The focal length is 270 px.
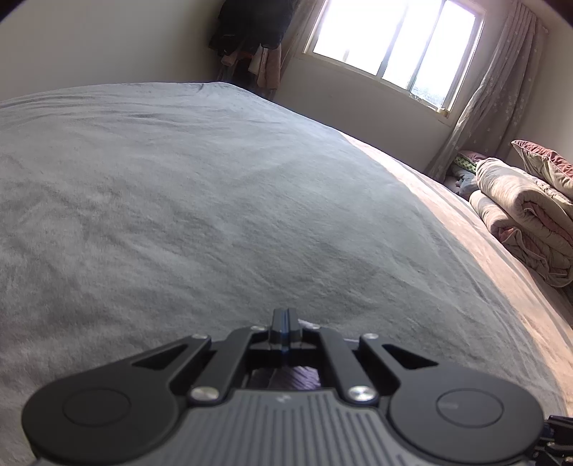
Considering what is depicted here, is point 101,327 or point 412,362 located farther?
point 101,327

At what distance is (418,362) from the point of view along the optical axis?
7.5 centimetres

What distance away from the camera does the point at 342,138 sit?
39.98 inches

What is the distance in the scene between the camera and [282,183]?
339 millimetres

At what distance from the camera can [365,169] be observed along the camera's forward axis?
2.077 feet

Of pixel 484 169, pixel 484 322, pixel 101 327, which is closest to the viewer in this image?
pixel 101 327

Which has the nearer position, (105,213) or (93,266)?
(93,266)

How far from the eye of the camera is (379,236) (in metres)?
0.316

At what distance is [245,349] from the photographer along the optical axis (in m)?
0.085

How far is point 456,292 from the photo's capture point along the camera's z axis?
28.0 cm

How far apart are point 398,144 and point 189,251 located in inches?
90.66

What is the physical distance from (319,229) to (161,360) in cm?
21.8

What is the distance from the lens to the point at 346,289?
0.210 m

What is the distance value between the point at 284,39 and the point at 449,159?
5.567 ft

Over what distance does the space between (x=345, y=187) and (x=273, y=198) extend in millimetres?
190

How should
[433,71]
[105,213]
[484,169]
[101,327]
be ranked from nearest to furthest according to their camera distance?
[101,327] → [105,213] → [484,169] → [433,71]

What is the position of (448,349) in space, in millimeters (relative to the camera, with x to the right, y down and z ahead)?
(143, 84, 189)

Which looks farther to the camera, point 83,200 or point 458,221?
point 458,221

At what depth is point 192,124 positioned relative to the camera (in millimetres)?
457

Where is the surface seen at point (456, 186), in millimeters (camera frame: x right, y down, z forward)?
(1215, -460, 1544)

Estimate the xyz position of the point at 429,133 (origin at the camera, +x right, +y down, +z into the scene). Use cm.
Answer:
(125.1, -101.8, 186.9)

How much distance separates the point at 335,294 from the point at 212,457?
168mm

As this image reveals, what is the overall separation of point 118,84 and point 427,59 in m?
2.420
